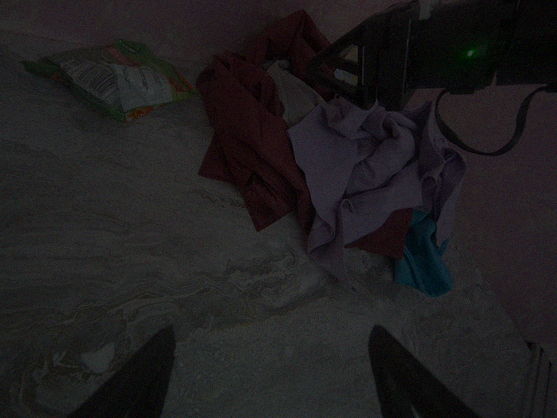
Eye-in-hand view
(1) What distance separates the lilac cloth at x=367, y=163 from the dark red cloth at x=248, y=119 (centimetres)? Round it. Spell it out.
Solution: seventeen centimetres
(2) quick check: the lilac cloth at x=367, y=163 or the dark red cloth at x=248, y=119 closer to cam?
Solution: the dark red cloth
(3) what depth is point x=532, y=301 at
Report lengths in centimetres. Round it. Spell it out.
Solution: fifty-eight centimetres
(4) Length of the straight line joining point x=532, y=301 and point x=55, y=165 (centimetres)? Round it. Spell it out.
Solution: ninety-three centimetres
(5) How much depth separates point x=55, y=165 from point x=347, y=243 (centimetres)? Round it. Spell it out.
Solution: fourteen centimetres
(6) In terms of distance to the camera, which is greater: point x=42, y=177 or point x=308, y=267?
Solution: point x=308, y=267
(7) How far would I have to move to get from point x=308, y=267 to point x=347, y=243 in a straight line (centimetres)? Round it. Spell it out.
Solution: seven centimetres
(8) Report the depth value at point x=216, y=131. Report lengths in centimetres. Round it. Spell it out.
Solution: thirty centimetres
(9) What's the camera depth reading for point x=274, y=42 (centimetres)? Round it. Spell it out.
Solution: thirty-two centimetres
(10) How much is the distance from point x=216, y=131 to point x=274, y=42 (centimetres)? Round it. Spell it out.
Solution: fourteen centimetres
